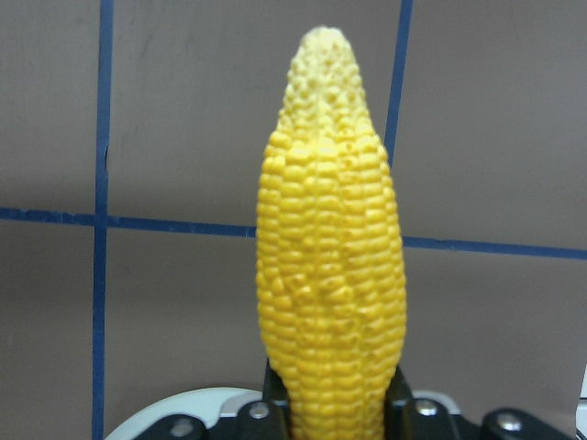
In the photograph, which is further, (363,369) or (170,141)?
(170,141)

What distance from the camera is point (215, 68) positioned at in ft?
1.13

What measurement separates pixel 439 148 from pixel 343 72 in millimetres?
277

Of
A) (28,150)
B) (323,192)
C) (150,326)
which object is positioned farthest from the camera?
(150,326)

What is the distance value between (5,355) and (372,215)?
0.38 meters

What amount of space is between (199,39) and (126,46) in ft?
0.19

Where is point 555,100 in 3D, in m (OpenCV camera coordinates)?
(0.232, -0.107, 0.381)

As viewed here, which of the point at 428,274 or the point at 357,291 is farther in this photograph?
the point at 428,274

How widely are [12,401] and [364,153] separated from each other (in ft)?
1.34

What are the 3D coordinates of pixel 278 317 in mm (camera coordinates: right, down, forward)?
(-6, 29, 127)

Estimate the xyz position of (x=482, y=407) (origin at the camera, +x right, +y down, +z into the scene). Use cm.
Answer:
(18.6, 18.9, 42.4)

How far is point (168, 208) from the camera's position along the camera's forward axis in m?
0.36

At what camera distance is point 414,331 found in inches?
15.84

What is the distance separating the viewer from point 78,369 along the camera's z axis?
372mm

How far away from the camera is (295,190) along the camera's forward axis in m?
0.12

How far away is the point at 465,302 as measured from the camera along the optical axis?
0.40 m

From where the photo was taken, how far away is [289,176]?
0.396ft

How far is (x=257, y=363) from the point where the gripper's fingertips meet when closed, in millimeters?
246

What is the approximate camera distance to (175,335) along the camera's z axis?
37.7 cm

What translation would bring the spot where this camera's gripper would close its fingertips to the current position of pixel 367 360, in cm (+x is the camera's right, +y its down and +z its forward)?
(0.9, -1.7, -3.6)

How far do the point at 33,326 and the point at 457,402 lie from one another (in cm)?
39.9

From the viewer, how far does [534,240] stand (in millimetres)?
401

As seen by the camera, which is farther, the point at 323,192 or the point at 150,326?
the point at 150,326

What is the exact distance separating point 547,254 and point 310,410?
36.6 centimetres

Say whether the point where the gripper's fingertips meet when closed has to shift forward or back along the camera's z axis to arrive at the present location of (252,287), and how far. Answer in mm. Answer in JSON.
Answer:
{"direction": "forward", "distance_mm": 218}

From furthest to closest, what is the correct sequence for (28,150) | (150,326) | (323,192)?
(150,326) > (28,150) > (323,192)

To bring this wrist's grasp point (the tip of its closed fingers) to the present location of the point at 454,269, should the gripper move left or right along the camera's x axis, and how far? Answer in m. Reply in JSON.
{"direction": "right", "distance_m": 0.135}
